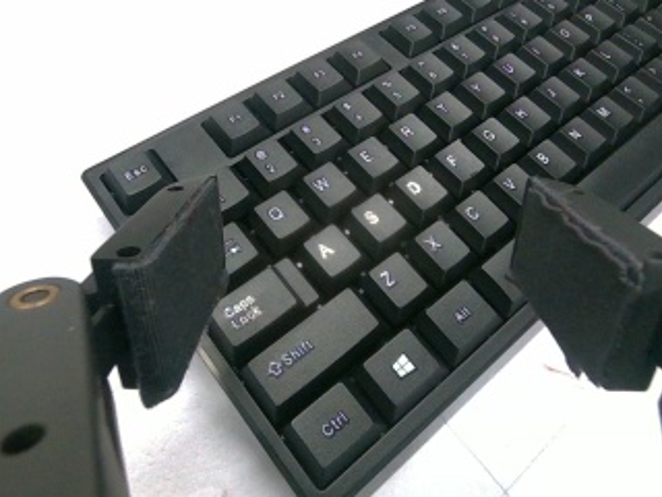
- Relative to the camera, is the surface at 551,282 nearer than the surface at 447,30?
- yes
- At what distance from the camera does the surface at 42,315 appear, in cm?
- 6.8 cm
- Could you tell me how far apart the surface at 226,214 and the surface at 447,30 really are, in cm?
- 12.4 cm
- What depth does the camera see the surface at 367,290 at, in cm?
- 13.4 cm
- How far does the surface at 226,214 lie from the point of view of this shot, in cm?
- 14.0 cm
- Does the surface at 191,268 lie beyond 20 cm of the camera?
- no
- What distance separates the surface at 487,379 from the camera, in cm?
- 13.7 cm
- how far is the surface at 487,379 from the surface at 191,268 in real life
In cm, please.
- 9.6 cm
